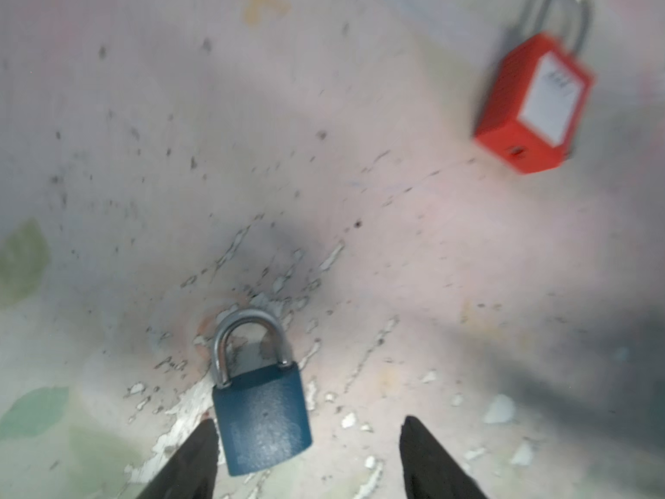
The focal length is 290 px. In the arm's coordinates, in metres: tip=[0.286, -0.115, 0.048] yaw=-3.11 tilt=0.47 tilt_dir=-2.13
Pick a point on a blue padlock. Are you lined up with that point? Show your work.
Blue padlock: pixel (262, 412)
Spot straight below the gripper: (284, 388)
Offset right in the image: about -0.009 m
Offset up in the image: about -0.008 m
Image right, in the arm's axes = (cos(yaw), sin(yaw)) = (cos(-3.11), sin(-3.11)) = (-1.000, -0.032)
Image up, in the arm's axes = (-sin(yaw), cos(yaw)) = (0.032, -1.000)
Move = offset right * image right + offset up * image up = -0.009 * (-1.000, -0.032) + (-0.008) * (0.032, -1.000) = (0.009, 0.008) m
Target = tip + move = (0.286, -0.115) + (0.009, 0.008) = (0.295, -0.107) m
Distance to move = sqrt(0.009^2 + 0.008^2) = 0.012 m
Lined up (within 0.02 m)? 0.012 < 0.02, so yes
